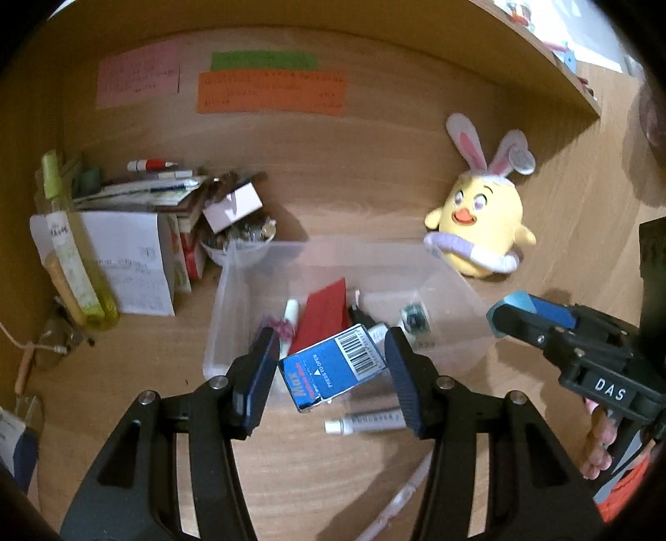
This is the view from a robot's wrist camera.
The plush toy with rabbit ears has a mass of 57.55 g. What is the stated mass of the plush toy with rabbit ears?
57.55 g
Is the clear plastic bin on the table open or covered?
Open
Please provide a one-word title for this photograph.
Tidying
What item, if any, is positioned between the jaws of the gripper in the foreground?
A small blue box
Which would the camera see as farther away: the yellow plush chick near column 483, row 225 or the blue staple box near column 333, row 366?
The yellow plush chick, by depth.
